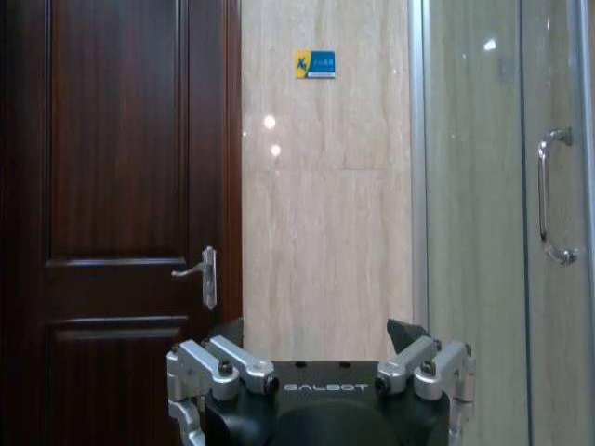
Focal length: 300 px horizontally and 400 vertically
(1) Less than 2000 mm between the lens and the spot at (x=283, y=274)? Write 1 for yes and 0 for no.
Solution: 1
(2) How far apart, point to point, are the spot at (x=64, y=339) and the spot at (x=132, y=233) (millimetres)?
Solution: approx. 332 mm
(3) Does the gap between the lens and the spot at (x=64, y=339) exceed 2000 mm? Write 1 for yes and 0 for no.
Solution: 0
